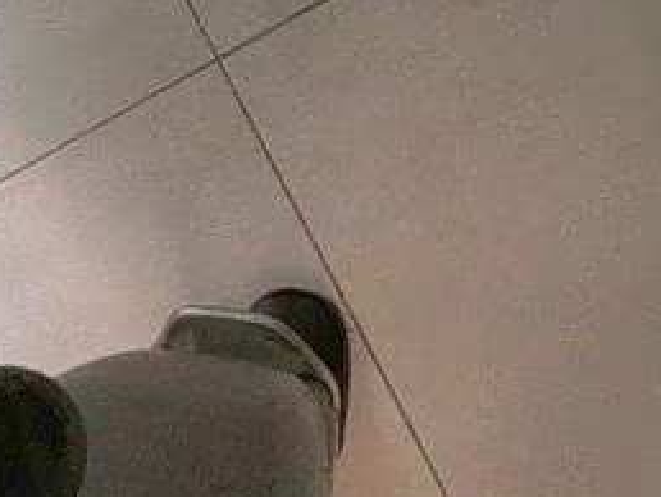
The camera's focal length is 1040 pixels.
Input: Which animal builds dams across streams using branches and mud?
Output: A beaver
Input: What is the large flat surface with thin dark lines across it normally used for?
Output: Walking and standing on
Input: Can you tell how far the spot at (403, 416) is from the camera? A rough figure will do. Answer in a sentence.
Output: The photo places the spot at (403, 416) at a depth of 61 cm.
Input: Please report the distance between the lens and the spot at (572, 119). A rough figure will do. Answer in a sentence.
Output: The spot at (572, 119) has a depth from the camera of 61 cm.
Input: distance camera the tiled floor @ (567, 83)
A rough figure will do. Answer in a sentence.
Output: Judging by eye, the tiled floor @ (567, 83) is 61 cm from the camera.
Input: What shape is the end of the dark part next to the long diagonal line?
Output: Its end is rounded, like a smooth curve.
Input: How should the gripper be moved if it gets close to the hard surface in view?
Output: Slowly, without knocking the surface
